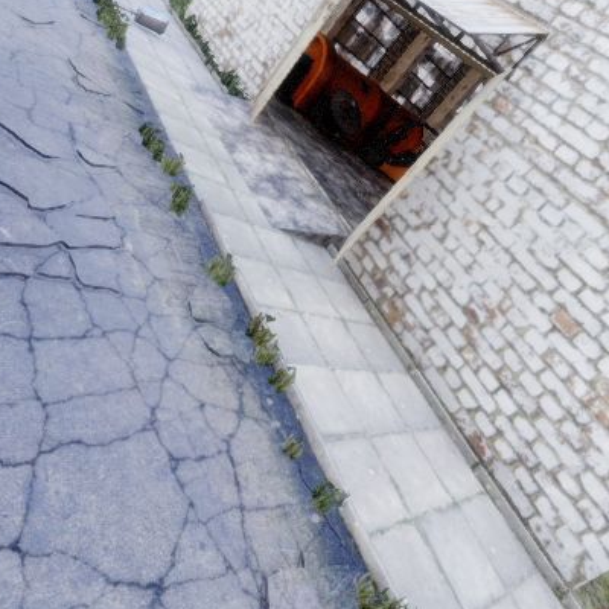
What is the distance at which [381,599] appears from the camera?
14.9 feet

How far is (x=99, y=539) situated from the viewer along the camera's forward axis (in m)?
3.39

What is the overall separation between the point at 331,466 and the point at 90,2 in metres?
11.5

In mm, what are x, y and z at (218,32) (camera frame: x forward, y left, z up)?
(14569, 2714, 8611)

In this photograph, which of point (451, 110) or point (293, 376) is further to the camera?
point (451, 110)

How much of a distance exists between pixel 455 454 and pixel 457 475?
1.41 ft

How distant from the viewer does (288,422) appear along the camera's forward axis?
536 centimetres

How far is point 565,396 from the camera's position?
6933 mm

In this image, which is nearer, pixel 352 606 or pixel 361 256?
pixel 352 606

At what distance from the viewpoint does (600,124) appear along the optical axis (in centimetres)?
691

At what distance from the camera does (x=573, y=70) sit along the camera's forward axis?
23.8 feet

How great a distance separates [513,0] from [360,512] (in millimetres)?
8616

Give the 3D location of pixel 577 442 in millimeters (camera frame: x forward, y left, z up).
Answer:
(6783, -3721, -1832)

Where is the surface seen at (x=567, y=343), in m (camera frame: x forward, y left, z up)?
(6.98, -3.76, -0.52)

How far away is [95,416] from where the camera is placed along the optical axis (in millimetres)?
3948

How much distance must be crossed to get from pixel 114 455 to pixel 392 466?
3381mm

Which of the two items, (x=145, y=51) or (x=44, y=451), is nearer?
(x=44, y=451)

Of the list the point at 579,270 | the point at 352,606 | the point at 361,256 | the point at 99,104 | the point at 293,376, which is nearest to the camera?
the point at 352,606

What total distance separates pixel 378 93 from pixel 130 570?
17219 millimetres

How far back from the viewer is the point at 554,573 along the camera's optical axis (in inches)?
254

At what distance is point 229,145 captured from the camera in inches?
401

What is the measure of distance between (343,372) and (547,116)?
5225 millimetres

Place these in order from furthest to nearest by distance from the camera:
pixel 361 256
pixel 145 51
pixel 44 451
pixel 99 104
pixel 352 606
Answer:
pixel 145 51, pixel 361 256, pixel 99 104, pixel 352 606, pixel 44 451
